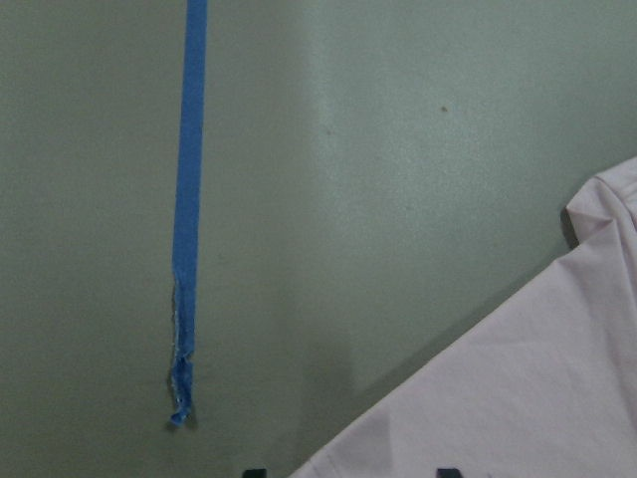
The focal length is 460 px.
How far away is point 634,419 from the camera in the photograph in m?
0.193

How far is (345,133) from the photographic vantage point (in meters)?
0.217

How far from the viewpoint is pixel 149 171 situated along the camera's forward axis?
198mm

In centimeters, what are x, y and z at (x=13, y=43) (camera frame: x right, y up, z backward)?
(-13.8, 9.0, -20.8)

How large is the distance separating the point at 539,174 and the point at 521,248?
41mm

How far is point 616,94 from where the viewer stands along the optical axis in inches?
9.69

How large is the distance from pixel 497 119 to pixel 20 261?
0.222m

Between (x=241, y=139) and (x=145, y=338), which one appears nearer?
(x=145, y=338)

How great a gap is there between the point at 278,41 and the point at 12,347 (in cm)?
17.6

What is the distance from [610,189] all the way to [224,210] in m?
0.186

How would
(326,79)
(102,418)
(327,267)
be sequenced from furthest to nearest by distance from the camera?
(326,79) > (327,267) > (102,418)

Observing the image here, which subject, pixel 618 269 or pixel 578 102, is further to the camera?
pixel 578 102

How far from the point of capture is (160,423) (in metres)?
0.169

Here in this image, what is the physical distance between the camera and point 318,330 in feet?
0.614

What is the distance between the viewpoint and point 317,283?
193mm

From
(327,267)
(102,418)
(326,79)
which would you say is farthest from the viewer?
(326,79)

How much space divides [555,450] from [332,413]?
0.092 meters

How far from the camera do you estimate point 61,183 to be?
19.1 centimetres

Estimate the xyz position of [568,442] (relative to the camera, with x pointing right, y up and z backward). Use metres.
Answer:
(0.101, -0.081, -0.186)

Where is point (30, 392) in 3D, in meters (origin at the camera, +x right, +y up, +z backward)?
(-0.104, -0.055, -0.167)

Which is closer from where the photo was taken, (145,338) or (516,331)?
(145,338)

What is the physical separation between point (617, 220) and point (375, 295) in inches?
4.99

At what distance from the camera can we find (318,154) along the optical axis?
0.212 metres
